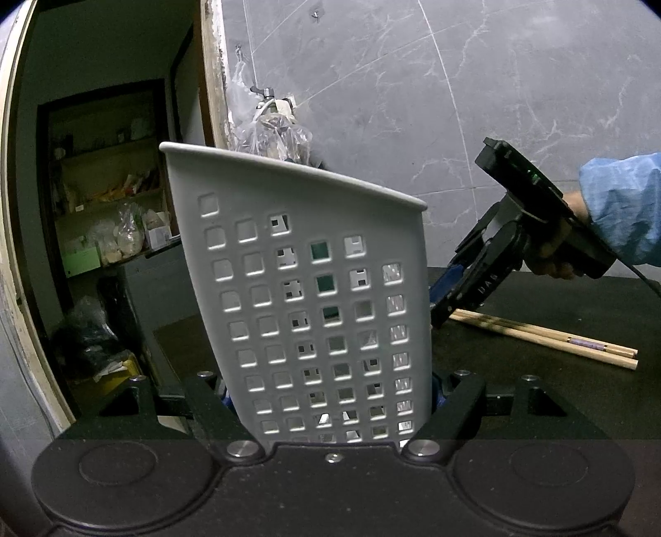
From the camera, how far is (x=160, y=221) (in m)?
1.764

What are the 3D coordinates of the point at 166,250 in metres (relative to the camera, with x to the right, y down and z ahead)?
(-0.647, -0.143, 1.083)

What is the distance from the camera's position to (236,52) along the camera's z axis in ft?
2.556

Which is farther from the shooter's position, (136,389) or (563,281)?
(563,281)

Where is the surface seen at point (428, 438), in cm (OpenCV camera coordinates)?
(2.3, 3.6, 6.6)

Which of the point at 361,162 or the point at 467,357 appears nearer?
the point at 467,357

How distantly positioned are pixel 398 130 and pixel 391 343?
569mm

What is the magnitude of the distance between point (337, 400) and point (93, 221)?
2130 mm

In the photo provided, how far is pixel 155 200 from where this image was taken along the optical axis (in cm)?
176.2

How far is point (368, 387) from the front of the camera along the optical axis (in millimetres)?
104

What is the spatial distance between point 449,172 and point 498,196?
0.103m

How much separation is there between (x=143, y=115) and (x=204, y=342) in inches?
81.17

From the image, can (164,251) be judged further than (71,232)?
No

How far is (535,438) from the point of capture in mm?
55

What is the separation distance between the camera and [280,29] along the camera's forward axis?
680 millimetres

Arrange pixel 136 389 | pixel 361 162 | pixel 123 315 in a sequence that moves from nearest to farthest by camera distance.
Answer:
pixel 136 389 → pixel 361 162 → pixel 123 315

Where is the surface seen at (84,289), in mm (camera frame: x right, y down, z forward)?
(-1527, 17, 1460)

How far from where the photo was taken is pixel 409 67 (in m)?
0.473

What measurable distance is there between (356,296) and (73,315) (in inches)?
74.96

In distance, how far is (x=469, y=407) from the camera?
77mm

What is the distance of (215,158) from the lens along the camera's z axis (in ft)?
0.260

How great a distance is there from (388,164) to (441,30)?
30.5 centimetres

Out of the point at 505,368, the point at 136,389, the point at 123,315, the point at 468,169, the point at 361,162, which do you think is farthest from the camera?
the point at 123,315
